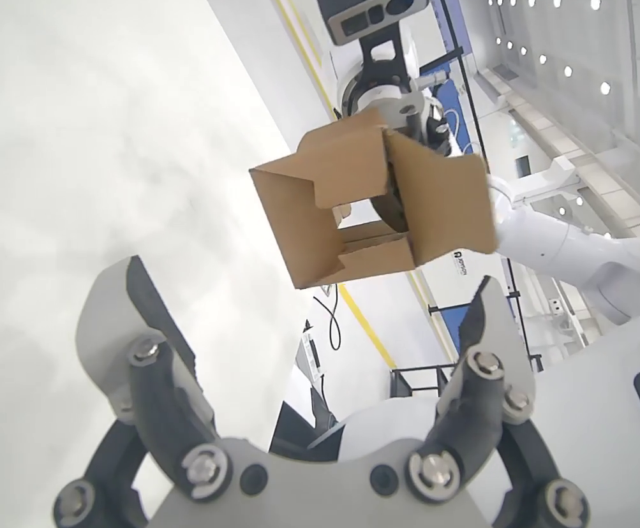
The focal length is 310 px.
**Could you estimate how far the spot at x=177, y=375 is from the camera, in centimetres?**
7.8 cm.

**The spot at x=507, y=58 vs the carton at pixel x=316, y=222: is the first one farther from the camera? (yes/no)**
Yes.

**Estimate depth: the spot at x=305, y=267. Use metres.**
0.196 m.

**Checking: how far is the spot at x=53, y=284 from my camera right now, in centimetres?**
24.9 cm.

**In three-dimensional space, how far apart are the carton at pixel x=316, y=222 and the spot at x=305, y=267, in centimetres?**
3.0 cm.

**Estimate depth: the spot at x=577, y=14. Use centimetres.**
387.7 cm.

